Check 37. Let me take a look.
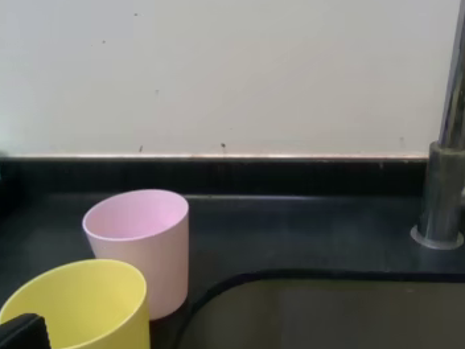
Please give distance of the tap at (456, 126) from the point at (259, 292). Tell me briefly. Around 0.202 m.
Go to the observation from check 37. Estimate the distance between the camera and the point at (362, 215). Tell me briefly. 0.396 m, roughly.
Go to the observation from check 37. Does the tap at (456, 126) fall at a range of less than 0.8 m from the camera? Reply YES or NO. YES
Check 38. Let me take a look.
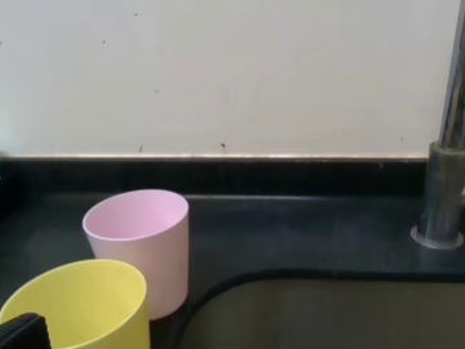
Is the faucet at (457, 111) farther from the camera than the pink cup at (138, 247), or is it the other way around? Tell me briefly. The faucet.
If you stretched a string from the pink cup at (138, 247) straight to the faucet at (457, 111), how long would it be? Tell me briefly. Approximately 0.259 m.
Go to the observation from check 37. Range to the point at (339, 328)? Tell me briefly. Depth: 0.307 m.
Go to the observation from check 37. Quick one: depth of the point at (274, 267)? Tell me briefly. Roughly 0.334 m.
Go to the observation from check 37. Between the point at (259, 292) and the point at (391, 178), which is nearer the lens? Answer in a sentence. The point at (259, 292) is nearer.
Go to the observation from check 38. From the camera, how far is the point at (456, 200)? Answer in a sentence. The camera is 0.336 m from the point at (456, 200).
